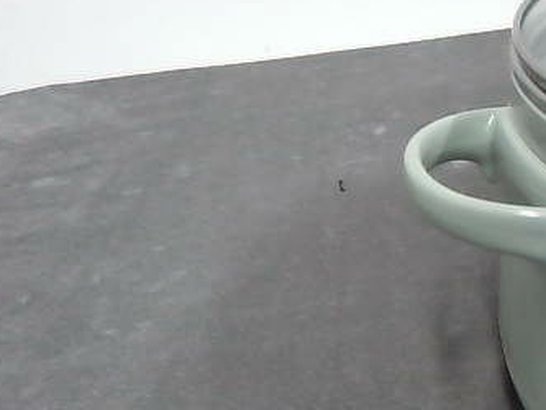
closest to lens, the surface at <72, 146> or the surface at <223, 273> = the surface at <223, 273>
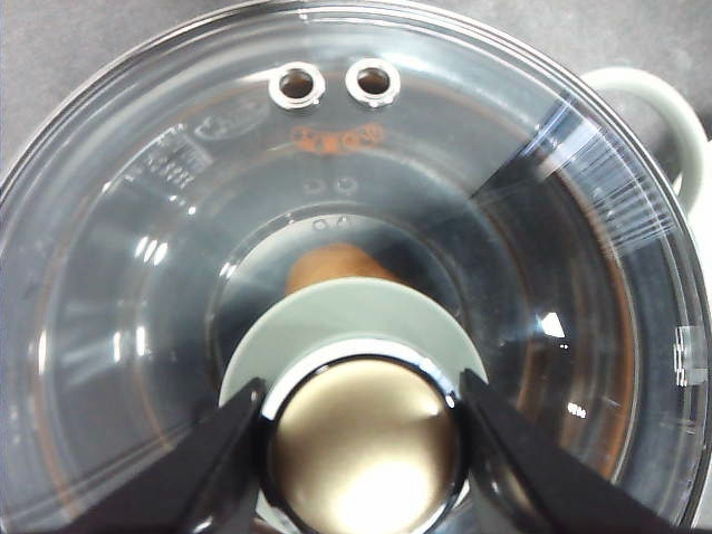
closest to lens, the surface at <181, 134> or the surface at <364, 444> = the surface at <364, 444>
